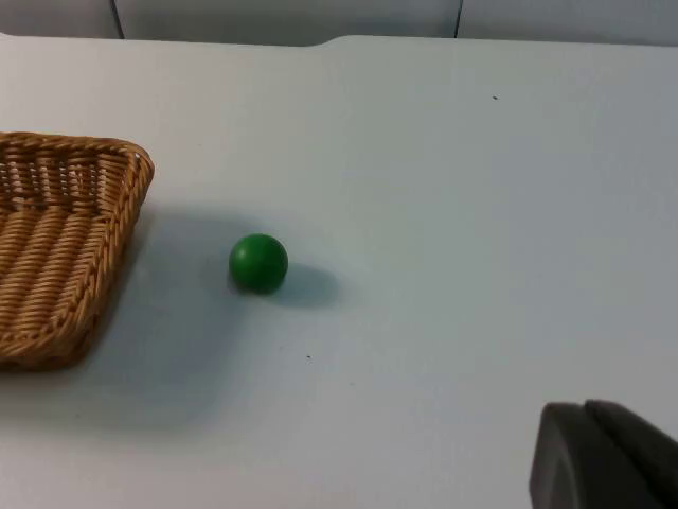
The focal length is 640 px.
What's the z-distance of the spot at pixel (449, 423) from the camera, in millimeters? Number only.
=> 413
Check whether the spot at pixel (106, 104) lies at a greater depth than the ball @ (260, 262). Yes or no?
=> yes
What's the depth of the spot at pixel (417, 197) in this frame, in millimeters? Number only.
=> 564
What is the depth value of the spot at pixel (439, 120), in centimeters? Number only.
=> 64.3
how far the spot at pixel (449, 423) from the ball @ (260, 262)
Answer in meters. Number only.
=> 0.173
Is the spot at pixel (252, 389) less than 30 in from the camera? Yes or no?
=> yes
